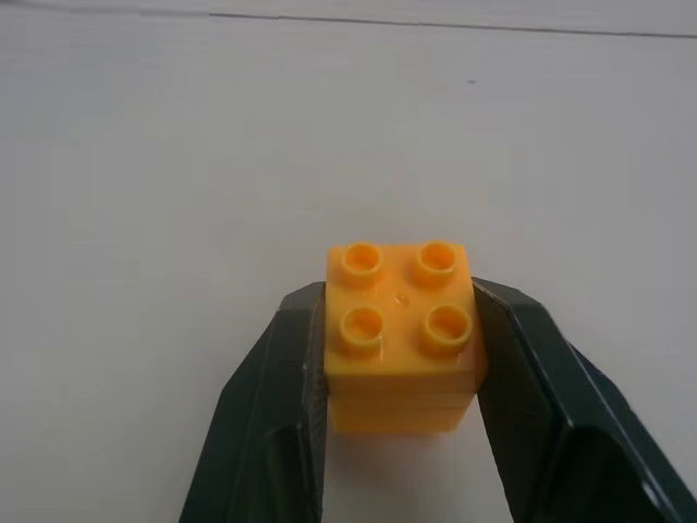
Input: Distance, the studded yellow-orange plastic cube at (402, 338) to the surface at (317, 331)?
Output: The distance is about 17 mm.
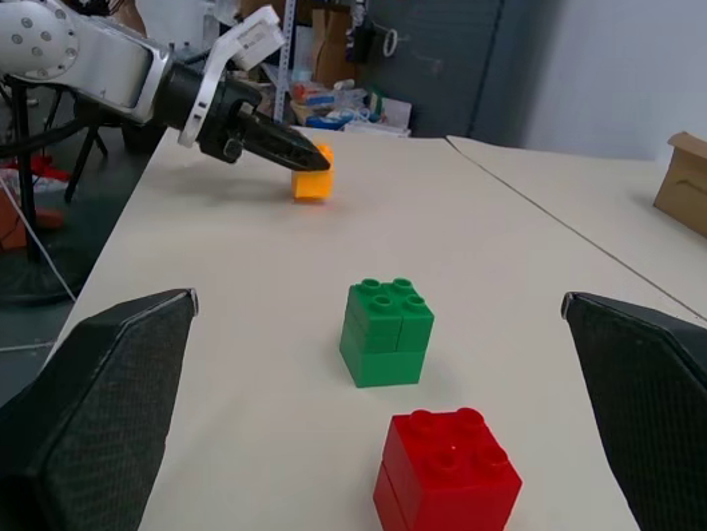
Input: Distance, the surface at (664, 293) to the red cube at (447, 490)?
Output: The distance is about 330 mm.
